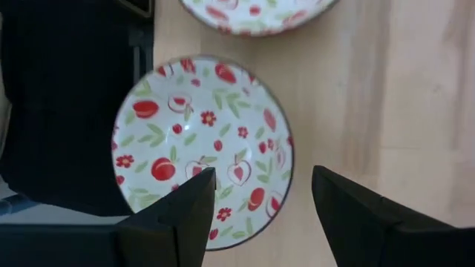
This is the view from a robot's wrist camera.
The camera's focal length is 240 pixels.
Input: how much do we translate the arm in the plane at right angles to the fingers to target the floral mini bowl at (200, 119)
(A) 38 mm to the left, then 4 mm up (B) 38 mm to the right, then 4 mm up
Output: (A)
